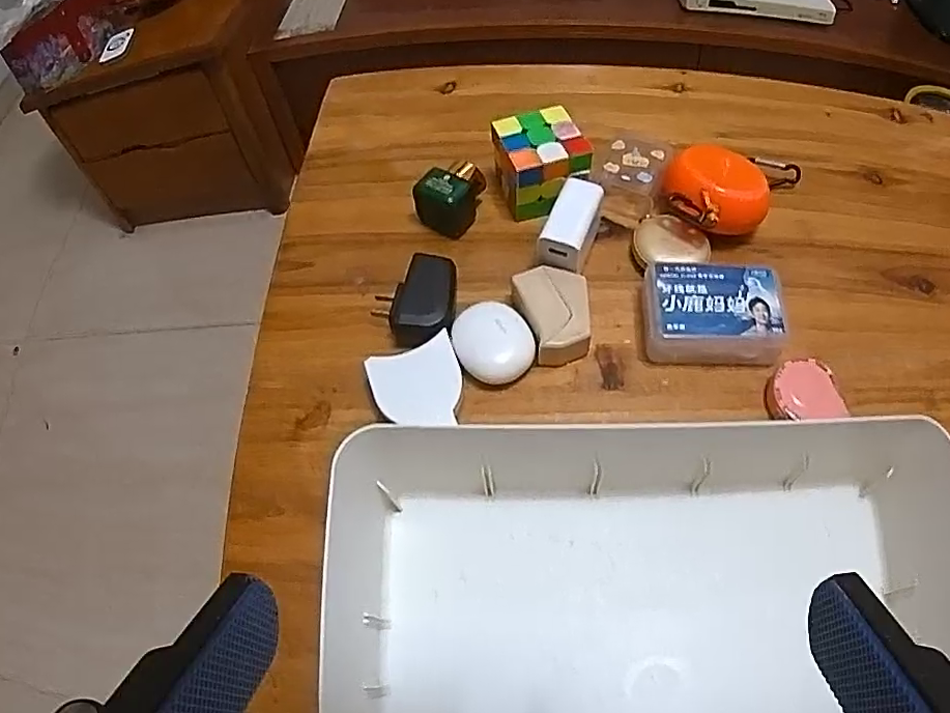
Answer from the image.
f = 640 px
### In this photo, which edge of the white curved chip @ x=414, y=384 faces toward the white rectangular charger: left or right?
right

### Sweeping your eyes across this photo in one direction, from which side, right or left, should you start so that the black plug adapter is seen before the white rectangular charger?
left

